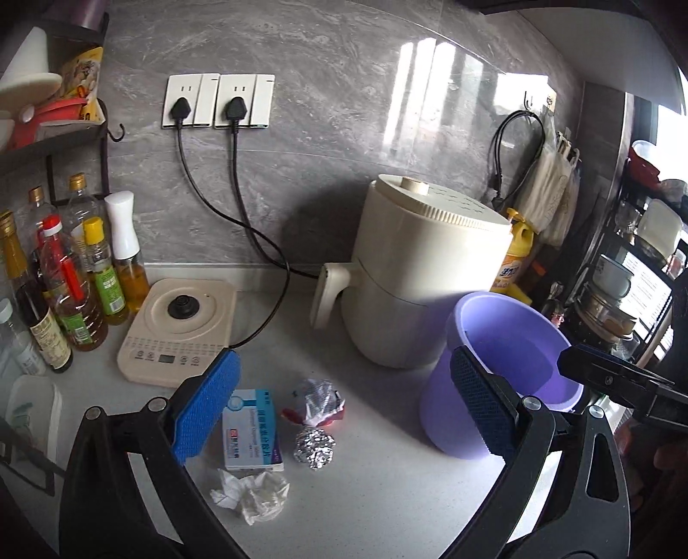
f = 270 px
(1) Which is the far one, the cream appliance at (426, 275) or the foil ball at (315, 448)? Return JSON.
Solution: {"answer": "cream appliance"}
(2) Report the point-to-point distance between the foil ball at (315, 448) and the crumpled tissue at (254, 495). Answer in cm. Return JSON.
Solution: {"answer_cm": 8.7}
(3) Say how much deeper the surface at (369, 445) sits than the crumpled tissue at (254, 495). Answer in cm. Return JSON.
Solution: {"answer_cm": 9.1}
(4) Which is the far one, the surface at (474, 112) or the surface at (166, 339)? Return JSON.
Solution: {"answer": "surface at (474, 112)"}
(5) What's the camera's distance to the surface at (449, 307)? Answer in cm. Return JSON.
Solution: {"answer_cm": 32.6}
